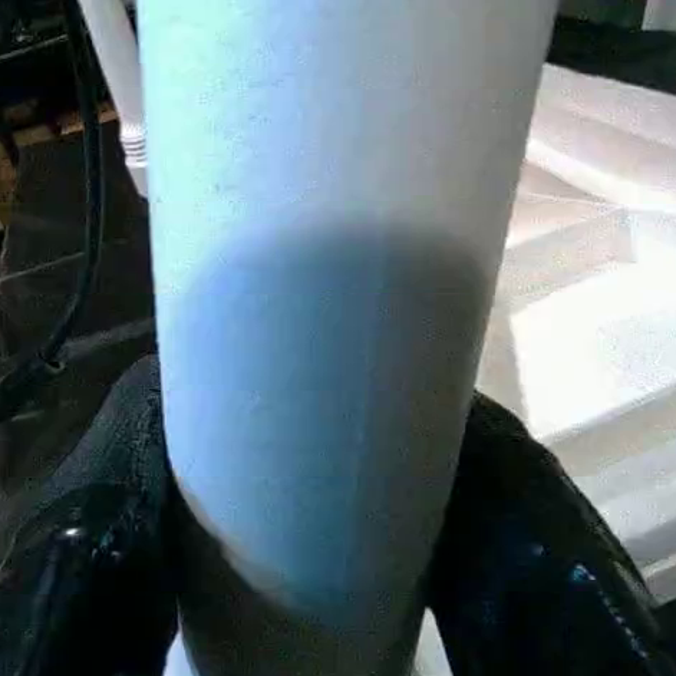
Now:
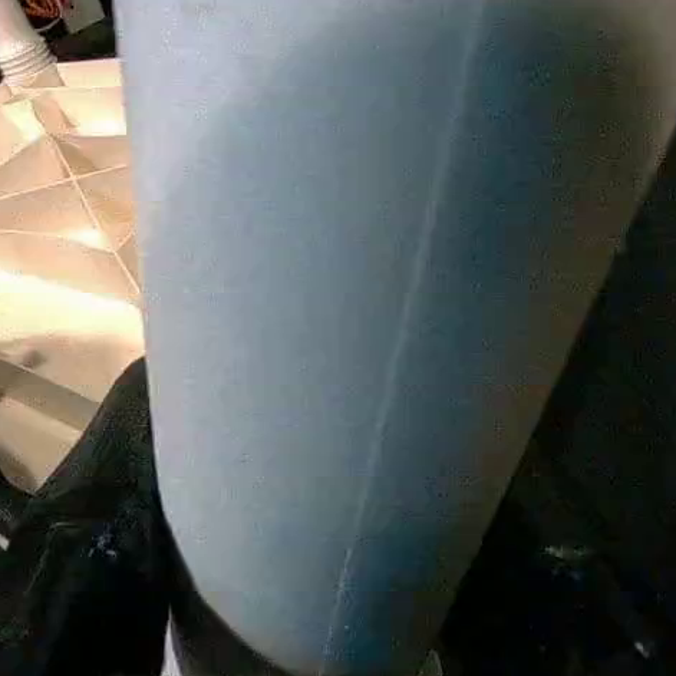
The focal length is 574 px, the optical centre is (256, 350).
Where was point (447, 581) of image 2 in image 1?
on the gripper
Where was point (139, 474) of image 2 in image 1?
on the gripper
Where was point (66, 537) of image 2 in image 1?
on the gripper
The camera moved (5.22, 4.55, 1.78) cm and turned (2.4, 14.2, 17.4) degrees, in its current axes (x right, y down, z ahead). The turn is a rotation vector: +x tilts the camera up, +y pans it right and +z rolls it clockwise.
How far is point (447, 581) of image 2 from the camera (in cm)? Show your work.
Match in image 1: it moves with the camera, so can't triangulate
Depth by eye ≈ 6.7 cm
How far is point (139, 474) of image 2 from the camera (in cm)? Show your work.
Match in image 1: it moves with the camera, so can't triangulate
Depth by eye ≈ 7.3 cm
